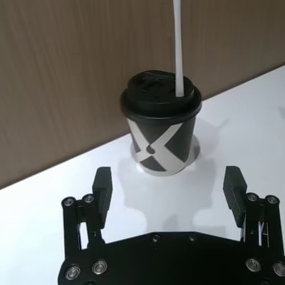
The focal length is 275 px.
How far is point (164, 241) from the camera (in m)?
0.13
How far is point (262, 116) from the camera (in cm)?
43.6
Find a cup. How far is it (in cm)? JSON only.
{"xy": [161, 125], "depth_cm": 26.5}
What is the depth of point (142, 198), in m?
0.30
